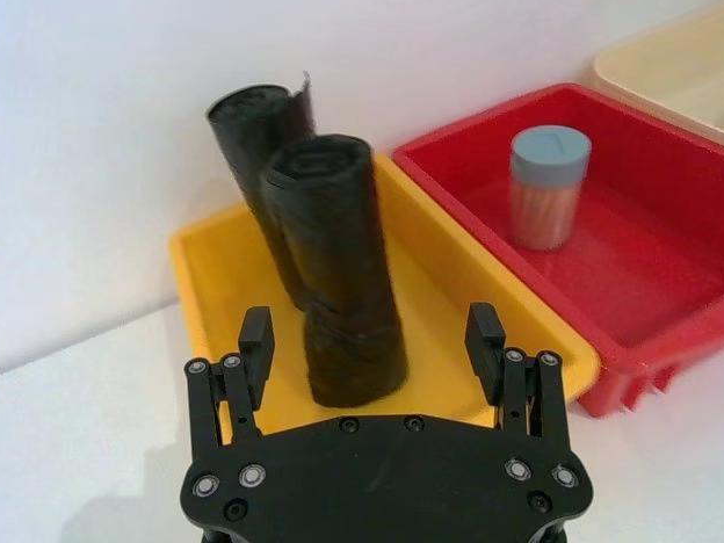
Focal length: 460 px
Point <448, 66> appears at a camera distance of 37.4 centimeters.
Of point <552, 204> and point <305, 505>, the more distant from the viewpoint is point <552, 204>.
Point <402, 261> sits 36.4 centimeters from the camera.
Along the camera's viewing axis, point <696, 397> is 25.3 centimeters out.
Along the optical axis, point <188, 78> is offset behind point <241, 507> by 19.8 centimeters.
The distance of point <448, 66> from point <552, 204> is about 14.8 centimeters.
